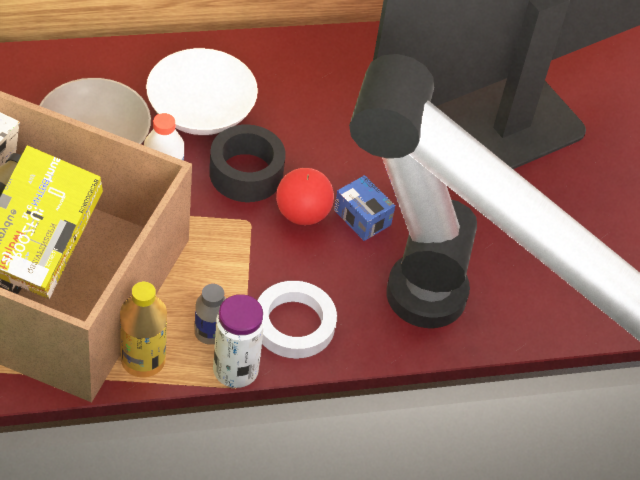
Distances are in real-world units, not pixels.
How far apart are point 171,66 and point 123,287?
1.667 ft

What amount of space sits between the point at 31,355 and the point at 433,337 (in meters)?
0.553

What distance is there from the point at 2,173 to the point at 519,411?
0.834 meters

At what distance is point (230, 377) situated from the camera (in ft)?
6.463

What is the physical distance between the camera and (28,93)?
2280 mm

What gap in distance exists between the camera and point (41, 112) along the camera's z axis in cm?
203.4

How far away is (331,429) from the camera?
4.815 feet

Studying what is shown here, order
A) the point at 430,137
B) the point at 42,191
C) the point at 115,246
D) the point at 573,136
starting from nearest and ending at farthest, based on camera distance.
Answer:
the point at 430,137 < the point at 42,191 < the point at 115,246 < the point at 573,136

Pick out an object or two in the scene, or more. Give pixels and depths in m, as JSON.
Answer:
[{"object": "box", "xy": [43, 219], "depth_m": 1.926}]

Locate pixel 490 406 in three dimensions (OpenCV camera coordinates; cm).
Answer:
(17.1, 16.7, 148.8)

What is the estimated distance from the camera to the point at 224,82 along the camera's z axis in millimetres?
2311

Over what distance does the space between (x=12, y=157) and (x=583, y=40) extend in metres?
0.880

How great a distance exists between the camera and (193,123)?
2270 mm

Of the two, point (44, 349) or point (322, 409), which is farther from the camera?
point (44, 349)

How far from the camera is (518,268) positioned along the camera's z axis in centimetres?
216.6

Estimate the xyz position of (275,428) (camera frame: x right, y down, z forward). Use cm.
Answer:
(-4.3, 18.3, 144.6)

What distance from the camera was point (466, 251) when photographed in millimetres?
1992

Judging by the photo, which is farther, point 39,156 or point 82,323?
point 39,156
